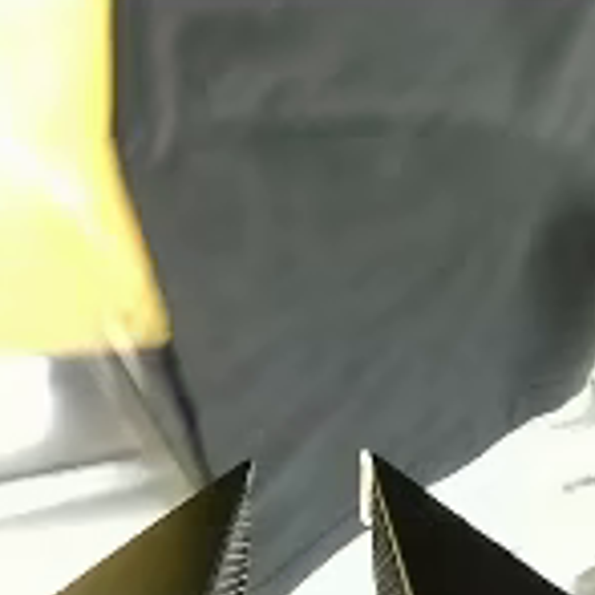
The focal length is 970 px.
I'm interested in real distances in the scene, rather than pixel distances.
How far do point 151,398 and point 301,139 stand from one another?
0.095m

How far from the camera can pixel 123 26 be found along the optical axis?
0.745ft

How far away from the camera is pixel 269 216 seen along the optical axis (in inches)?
11.52

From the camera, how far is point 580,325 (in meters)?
0.457

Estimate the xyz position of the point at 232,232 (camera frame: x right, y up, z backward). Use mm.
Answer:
(-19, 19, -288)

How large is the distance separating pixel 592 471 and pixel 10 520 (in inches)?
14.96

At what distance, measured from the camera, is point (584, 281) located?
0.437 m

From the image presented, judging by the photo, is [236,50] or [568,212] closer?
[236,50]

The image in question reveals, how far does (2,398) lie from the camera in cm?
27.0

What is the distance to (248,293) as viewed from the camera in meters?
0.308

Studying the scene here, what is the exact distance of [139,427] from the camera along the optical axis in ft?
1.028

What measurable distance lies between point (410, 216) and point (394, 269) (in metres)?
0.022

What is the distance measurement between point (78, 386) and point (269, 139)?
91 mm

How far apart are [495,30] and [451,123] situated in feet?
0.104

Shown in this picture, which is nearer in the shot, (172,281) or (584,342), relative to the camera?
(172,281)

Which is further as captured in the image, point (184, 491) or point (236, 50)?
point (184, 491)

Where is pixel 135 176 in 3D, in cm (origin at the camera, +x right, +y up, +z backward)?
(-4.2, 3.2, -25.5)

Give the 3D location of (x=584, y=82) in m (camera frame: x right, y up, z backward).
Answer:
(0.103, 0.077, -0.352)

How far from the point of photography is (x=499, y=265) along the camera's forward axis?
388 mm

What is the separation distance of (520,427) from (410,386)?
4.17 inches

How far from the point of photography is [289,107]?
272 mm
